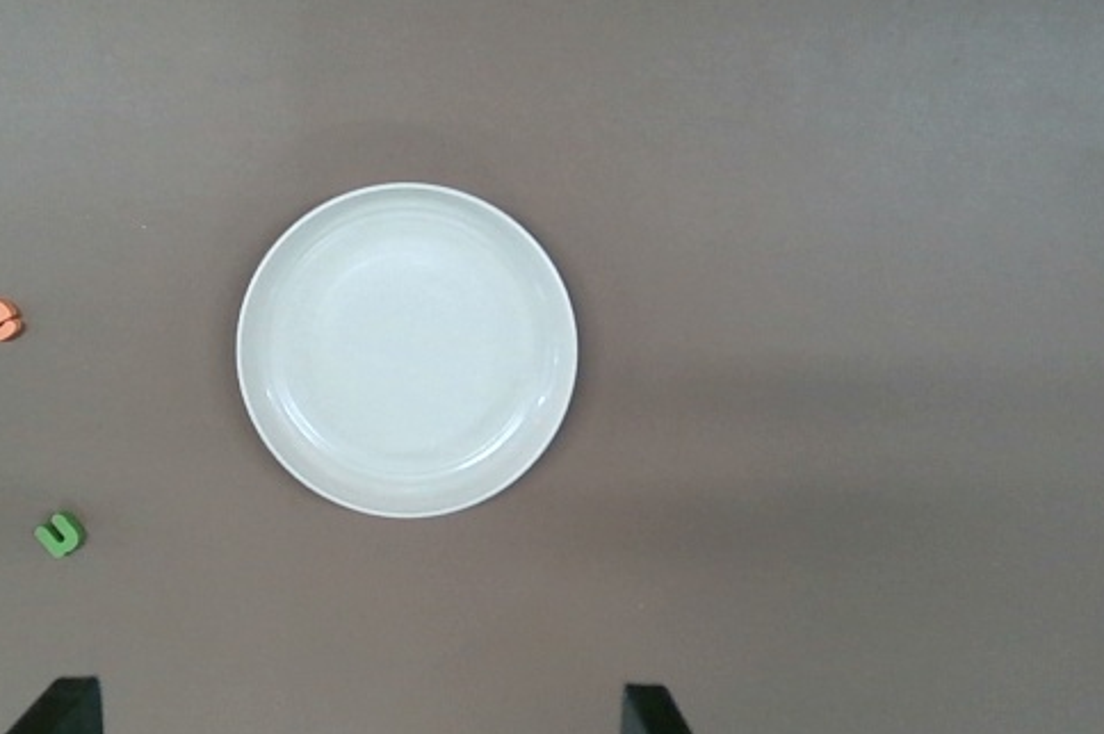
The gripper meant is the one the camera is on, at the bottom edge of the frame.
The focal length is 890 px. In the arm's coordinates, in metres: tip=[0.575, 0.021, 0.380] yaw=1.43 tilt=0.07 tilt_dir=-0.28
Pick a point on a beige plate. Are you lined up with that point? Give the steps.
Beige plate: at (407, 352)
Going straight down, the gripper lands at: (410, 363)
Gap right in the image: about -0.002 m
Gap up in the image: about 0.007 m
Image right, in the arm's axes = (cos(yaw), sin(yaw)) = (cos(1.43), sin(1.43)) = (0.140, 0.990)
Image up, in the arm's axes = (-sin(yaw), cos(yaw)) = (-0.990, 0.140)
Move = gap right * image right + gap up * image up = -0.002 * (0.140, 0.990) + 0.007 * (-0.990, 0.140) = (-0.007, -0.001) m
New position = tip + move = (0.575, 0.021) + (-0.007, -0.001) = (0.568, 0.020) m
Distance to move = sqrt((-0.007)^2 + (-0.001)^2) = 0.007 m
Lined up (within 0.02 m)? 0.007 < 0.02, so yes
